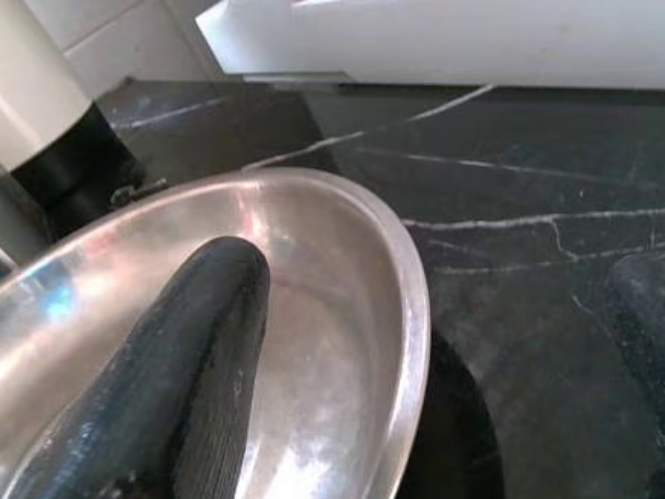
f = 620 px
pixel <195, 347> distance to camera: 7.0 cm
pixel <531, 215> z-depth: 18.0 cm
distance camera to pixel <6, 443>: 20.1 cm
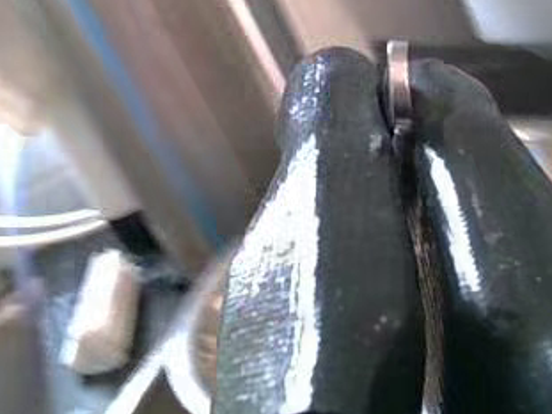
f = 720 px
pixel <47, 342> distance to camera: 41.7 cm
pixel <125, 64> z-depth: 33.4 cm
distance camera to pixel <384, 237>: 6.2 cm
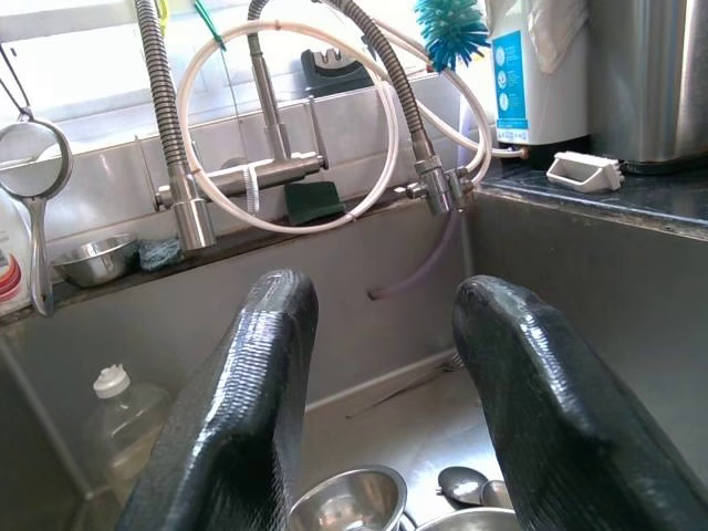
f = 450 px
pixel <104, 181> distance to camera: 45.7 cm
pixel <679, 352> z-depth: 31.0 cm
distance camera to pixel <462, 410>: 48.9 cm
